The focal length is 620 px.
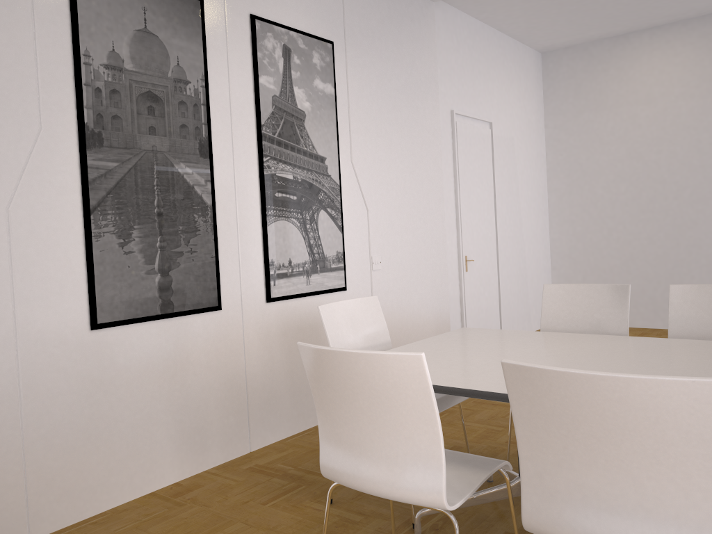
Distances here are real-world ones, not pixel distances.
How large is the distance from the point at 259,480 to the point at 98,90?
84.1 inches

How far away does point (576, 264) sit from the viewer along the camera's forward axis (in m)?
7.80

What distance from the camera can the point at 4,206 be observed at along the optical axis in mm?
2648

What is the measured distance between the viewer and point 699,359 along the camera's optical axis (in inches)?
91.4

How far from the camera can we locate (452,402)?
2885 millimetres

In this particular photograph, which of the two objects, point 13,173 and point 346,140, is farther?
point 346,140

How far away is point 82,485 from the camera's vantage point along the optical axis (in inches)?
114

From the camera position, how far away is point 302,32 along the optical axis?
4139 mm

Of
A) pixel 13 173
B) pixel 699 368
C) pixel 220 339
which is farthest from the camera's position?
pixel 220 339

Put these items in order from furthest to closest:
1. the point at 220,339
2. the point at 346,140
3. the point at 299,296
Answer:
the point at 346,140 → the point at 299,296 → the point at 220,339

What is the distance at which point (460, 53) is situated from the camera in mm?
6237

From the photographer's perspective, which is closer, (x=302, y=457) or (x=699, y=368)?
(x=699, y=368)

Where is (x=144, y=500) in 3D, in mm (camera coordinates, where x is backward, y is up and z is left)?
(-3073, -1227, 1055)

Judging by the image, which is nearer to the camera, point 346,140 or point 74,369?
point 74,369

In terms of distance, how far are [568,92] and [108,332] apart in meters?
6.58

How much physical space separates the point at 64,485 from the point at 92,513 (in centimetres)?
21

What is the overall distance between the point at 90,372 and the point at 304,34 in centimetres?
255

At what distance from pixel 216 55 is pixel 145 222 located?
111 centimetres

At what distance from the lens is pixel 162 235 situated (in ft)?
10.6

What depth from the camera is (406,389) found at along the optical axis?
1.74 meters

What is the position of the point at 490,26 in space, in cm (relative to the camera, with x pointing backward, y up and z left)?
(-678, 251, -148)

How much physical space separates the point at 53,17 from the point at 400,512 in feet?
9.05

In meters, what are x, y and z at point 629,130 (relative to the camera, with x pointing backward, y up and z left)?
(-7.33, 1.47, -3.25)
